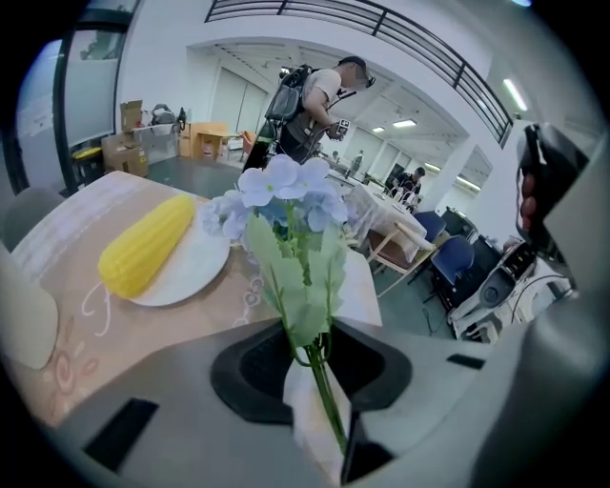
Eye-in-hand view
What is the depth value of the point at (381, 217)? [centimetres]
Close to 108.3 centimetres.
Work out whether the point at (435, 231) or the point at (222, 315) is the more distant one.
I think the point at (435, 231).
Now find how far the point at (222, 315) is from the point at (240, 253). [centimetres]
approx 8.8 centimetres
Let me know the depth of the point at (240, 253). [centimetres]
18.7 centimetres from the camera.
